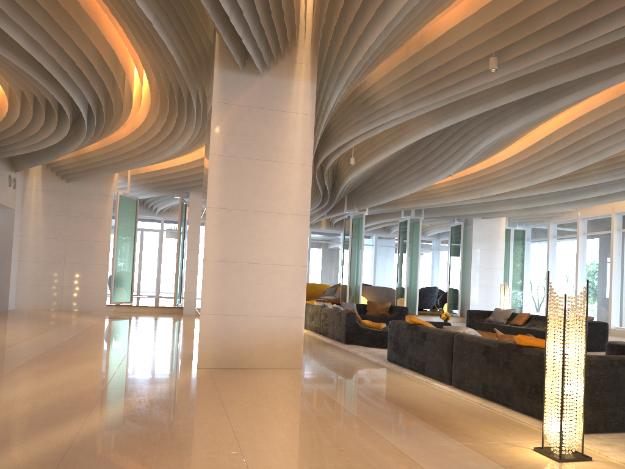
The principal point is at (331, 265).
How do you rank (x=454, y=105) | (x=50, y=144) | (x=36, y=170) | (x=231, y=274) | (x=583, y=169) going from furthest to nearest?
(x=36, y=170)
(x=583, y=169)
(x=50, y=144)
(x=454, y=105)
(x=231, y=274)

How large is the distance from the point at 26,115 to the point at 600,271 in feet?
50.2

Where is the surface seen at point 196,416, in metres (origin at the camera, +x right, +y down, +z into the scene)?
(-1.01, 1.13, 4.06)

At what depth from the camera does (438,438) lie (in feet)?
12.4

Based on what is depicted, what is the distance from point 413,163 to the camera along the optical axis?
12.1 metres

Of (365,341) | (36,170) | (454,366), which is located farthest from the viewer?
(36,170)

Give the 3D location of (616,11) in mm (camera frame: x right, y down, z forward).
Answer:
(2612, -2326, 4961)

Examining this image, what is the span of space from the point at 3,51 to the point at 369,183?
10.2 metres

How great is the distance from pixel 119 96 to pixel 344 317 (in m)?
5.90

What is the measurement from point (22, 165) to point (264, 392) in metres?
11.5

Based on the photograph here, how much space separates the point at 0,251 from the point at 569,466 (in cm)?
1465

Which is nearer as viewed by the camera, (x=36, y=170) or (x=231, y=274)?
(x=231, y=274)

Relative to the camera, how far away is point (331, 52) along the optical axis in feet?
21.7

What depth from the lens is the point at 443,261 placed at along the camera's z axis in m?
25.6

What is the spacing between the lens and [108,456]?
3077 mm

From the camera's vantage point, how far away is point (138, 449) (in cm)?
323

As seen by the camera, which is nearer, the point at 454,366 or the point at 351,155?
the point at 454,366

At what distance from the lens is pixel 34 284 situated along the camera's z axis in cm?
1467

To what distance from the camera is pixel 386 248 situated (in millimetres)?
25510

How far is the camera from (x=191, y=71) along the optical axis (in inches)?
266

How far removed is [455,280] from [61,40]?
14.8 m

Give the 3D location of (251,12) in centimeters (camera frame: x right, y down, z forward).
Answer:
(-81, -257, 549)

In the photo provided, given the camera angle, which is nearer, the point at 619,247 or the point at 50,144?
the point at 50,144
